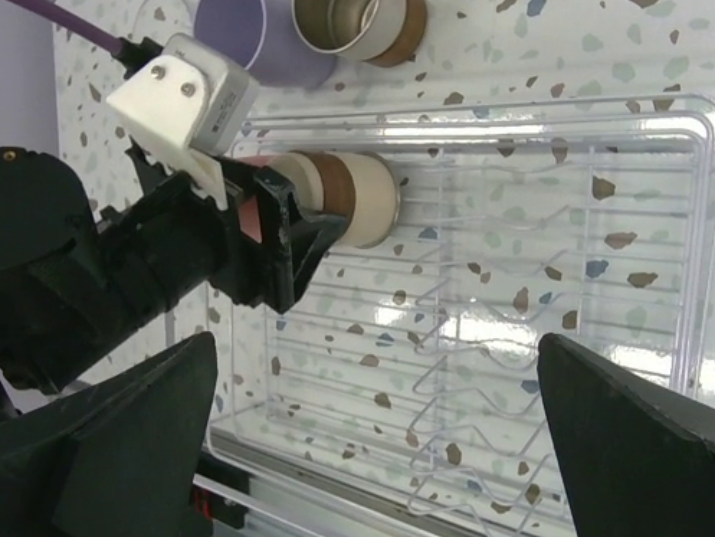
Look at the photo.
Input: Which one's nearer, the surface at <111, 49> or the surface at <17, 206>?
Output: The surface at <17, 206>
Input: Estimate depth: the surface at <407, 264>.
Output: Around 483 mm
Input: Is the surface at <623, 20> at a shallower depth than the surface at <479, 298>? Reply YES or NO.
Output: YES
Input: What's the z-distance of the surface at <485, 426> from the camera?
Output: Around 457 mm
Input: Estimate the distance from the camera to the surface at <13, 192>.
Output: Around 217 mm
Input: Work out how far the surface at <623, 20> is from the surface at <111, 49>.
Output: Around 318 mm
